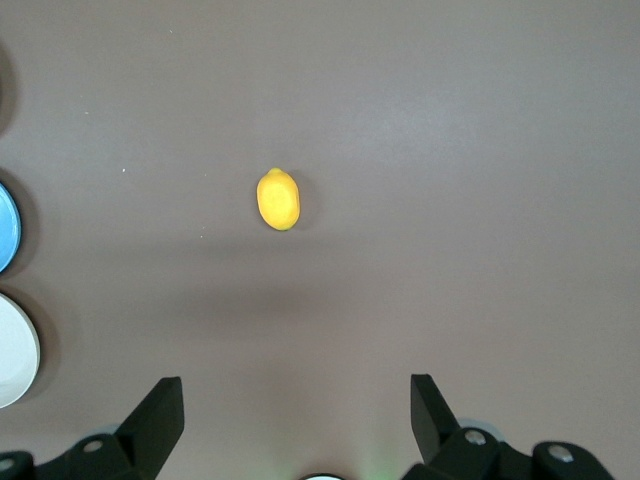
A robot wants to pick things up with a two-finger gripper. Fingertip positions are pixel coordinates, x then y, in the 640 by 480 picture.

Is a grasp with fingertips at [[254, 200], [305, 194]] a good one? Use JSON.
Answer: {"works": true}

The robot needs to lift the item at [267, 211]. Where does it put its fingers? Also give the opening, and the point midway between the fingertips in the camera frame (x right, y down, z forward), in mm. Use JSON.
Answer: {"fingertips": [[253, 199], [307, 199]], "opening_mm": 80, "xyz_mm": [-62, -63, 573]}

